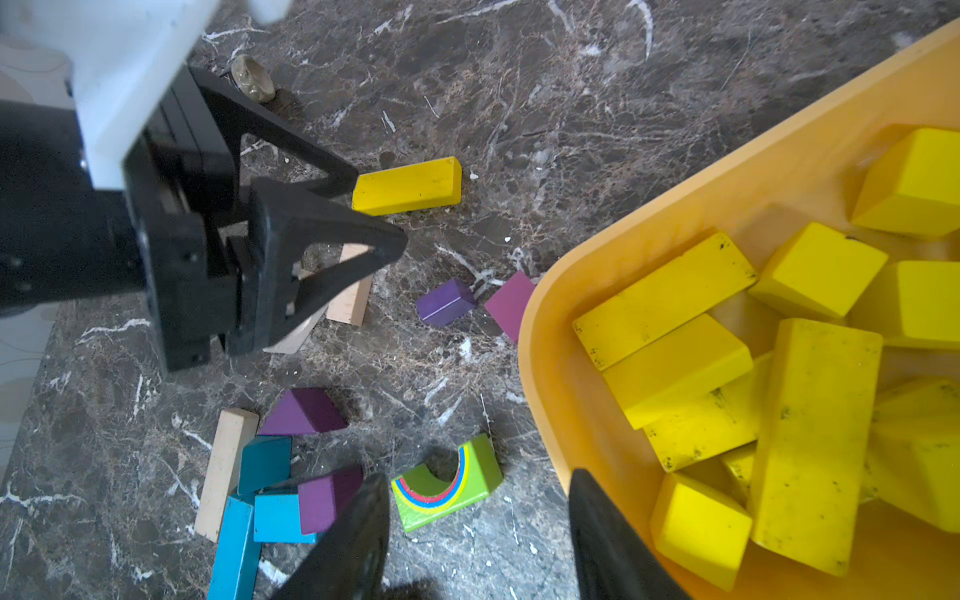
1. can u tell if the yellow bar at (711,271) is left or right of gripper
Right.
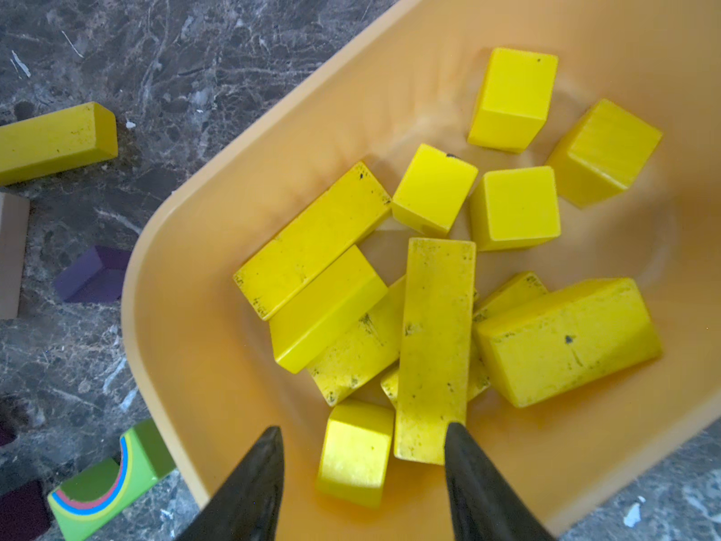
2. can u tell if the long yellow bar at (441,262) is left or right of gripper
Right.
